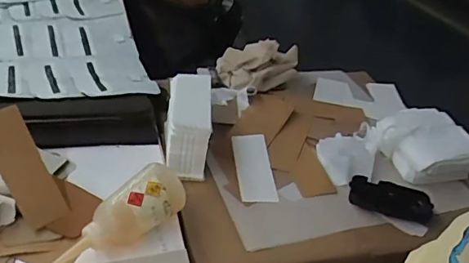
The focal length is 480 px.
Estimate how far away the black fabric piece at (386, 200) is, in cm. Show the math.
Endpoints: (350, 187), (433, 212)
Real size ≈ 12.1 cm
Size in the image = √((433 − 350)² + (212 − 187)²) = 87 px
Distance = focal length × real size / size in the image = 480 × 12.1 / 87 = 66.8 cm
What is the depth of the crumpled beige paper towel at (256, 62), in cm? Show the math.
Endpoints: (217, 76), (298, 57)
Real size ≈ 15.7 cm
Size in the image = √((298 − 217)² + (76 − 57)²) = 83 px
Distance = focal length × real size / size in the image = 480 × 15.7 / 83 = 90.8 cm
